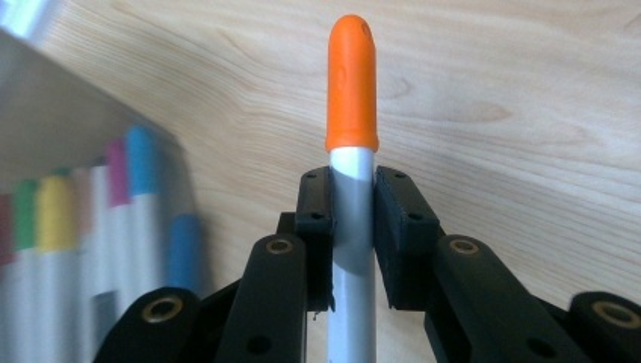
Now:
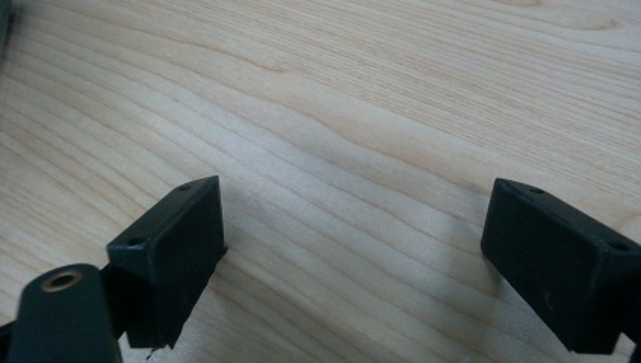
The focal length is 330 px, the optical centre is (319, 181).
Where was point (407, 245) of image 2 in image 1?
out of view
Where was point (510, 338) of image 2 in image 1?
out of view
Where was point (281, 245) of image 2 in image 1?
out of view
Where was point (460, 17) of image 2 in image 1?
[614, 205]
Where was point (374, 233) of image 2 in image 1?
out of view
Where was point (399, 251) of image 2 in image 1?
out of view
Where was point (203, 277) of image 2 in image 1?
on the gripper
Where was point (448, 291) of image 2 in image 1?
out of view
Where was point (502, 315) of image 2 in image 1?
out of view
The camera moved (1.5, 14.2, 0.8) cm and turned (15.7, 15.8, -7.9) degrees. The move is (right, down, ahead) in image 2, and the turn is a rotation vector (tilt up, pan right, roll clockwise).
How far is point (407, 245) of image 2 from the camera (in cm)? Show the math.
In image 1: out of view, so can't triangulate
Depth by eye ≈ 10.1 cm
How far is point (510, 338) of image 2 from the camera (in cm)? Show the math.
In image 1: out of view, so can't triangulate
Depth by eye ≈ 8.8 cm
